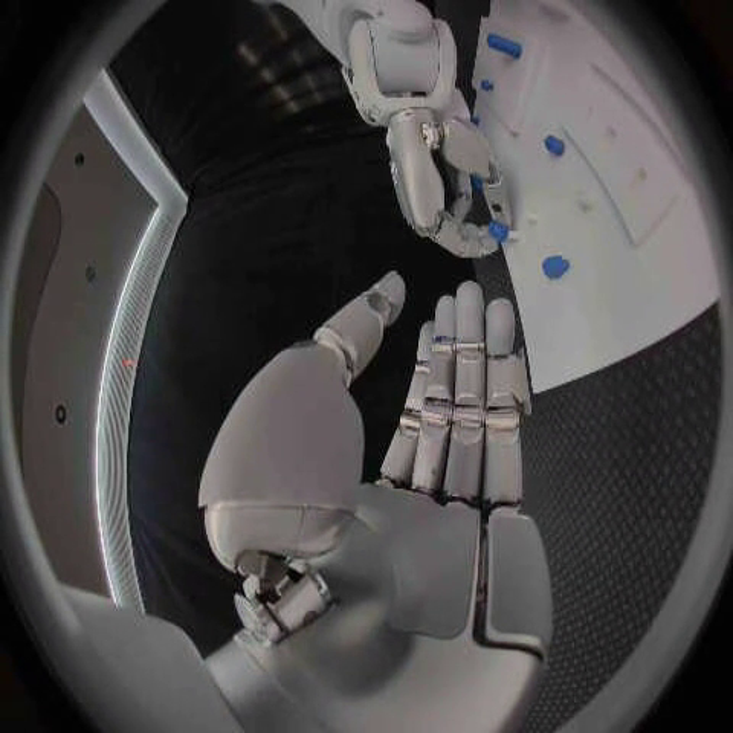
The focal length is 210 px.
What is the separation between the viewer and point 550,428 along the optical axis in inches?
6.94

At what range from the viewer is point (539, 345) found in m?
0.194

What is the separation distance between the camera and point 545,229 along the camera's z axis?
157 millimetres

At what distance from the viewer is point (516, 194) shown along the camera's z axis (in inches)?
7.59

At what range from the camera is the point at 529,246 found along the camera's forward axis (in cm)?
19.2

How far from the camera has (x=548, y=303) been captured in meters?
0.172

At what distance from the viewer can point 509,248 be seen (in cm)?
23.6

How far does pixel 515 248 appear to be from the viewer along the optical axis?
221 mm

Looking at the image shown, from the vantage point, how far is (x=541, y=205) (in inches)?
6.07
